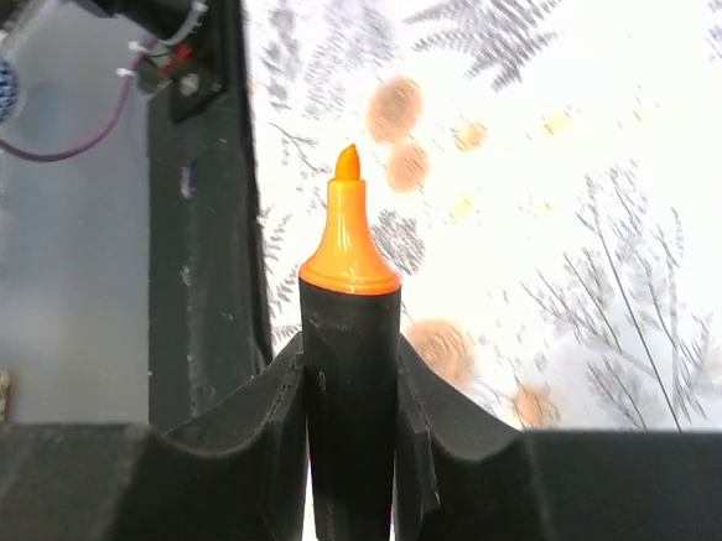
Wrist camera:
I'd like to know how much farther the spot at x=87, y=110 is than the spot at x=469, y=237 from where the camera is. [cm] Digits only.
31.5
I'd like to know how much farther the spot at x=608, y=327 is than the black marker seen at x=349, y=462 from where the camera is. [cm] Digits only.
9.1
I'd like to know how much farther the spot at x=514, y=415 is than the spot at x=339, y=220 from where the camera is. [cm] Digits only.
11.4
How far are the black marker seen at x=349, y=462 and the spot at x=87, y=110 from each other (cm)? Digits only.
59.5
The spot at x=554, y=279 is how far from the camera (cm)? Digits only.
21.6
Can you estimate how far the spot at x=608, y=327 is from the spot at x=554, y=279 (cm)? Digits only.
3.0
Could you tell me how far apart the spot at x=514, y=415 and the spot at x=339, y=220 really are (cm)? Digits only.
15.4
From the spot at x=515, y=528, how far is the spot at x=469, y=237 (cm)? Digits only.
21.4
